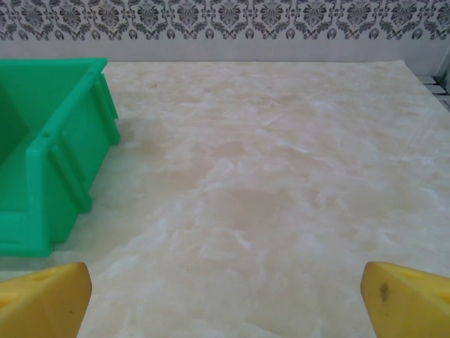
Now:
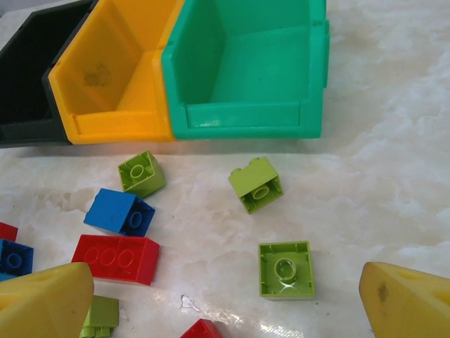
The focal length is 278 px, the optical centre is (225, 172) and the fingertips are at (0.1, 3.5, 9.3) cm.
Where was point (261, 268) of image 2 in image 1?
out of view
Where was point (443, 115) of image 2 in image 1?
[194, 229]
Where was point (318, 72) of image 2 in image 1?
[38, 184]
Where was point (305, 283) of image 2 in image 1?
out of view
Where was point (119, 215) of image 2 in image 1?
out of view
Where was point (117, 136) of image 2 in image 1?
out of view
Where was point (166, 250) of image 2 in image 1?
out of view
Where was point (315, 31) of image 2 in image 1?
[38, 143]
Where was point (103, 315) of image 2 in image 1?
out of view
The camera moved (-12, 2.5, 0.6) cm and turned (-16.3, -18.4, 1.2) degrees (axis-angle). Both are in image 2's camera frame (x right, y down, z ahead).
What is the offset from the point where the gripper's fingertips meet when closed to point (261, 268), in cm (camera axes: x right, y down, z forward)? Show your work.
Match in image 1: out of view, so can't triangulate
Depth ≈ 17.2 cm
Right of the camera = (x - centre x) × depth / focal length = (261 - 225) × 17.2 / 278 = 2.2 cm
Down from the camera = (y - centre y) × depth / focal length = (268 - 172) × 17.2 / 278 = 5.9 cm
Offset = (right, down, depth) - fingertips = (2.2, 5.9, 17.2) - (0.1, 3.5, 9.3) = (2.1, 2.4, 7.9) cm
Between the fingers? no
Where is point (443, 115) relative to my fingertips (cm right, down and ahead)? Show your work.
Match in image 1: (194, 229)
Lens distortion: small
Without the rotation = (194, 229) rotated by (16.3, 18.4, -1.2) degrees = (285, 148)
Shift in x = 285 - 443 = -158 px
Pixels from centre = 285 - 225 = 60 px
Depth = (focal length × move right - pixels from centre × move ahead) / shift = (278 × (-12) - 60 × 0.6) / (-158) = (-3336 - 36) / (-158) = -3372 / (-158) = 21.3 cm
Right of the camera ≈ 17.0 cm
Down from the camera ≈ -4.4 cm
Offset = (right, down, depth) - fingertips = (17.0, -4.4, 21.3) - (0.1, 3.5, 9.3) = (16.9, -7.9, 12.0) cm
Between the fingers? no
